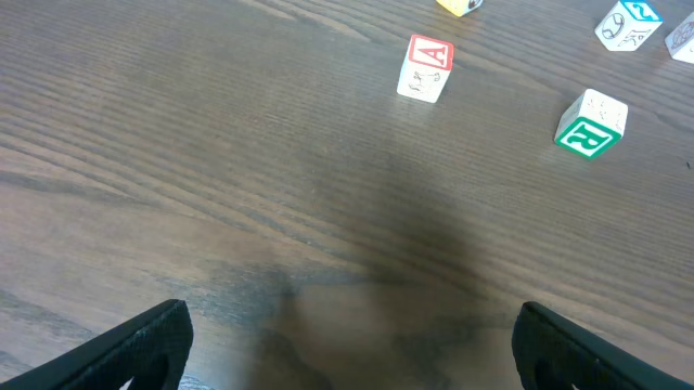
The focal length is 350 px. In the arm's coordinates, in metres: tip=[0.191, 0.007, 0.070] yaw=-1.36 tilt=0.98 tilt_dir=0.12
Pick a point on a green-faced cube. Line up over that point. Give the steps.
Green-faced cube: pixel (593, 119)
Where the gripper would land: (322, 353)
Gap right in the picture ≈ 0.167 m
Gap up in the picture ≈ 0.138 m
Picture right, in the arm's axes = (cos(yaw), sin(yaw)) = (cos(-1.36), sin(-1.36)) = (0.209, -0.978)
Picture up, in the arm's axes = (-sin(yaw), cos(yaw)) = (0.978, 0.209)
Move = gap right × picture right + gap up × picture up = 0.167 × (0.209, -0.978) + 0.138 × (0.978, 0.209) = (0.170, -0.134) m
Target = tip + move = (0.191, 0.007) + (0.170, -0.134) = (0.361, -0.127) m
Distance to move = √(0.170² + (-0.134)²) = 0.216 m
Already lined up (within 0.02 m)? 0.216 ≥ 0.02, so no
